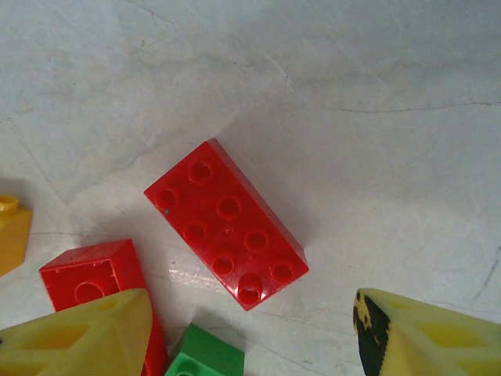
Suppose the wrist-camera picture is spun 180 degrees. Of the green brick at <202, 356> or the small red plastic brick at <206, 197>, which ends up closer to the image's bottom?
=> the small red plastic brick
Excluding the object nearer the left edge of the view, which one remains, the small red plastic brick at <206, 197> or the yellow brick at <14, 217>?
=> the small red plastic brick
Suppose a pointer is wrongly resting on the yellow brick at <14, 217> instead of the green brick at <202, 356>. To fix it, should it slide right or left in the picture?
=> right
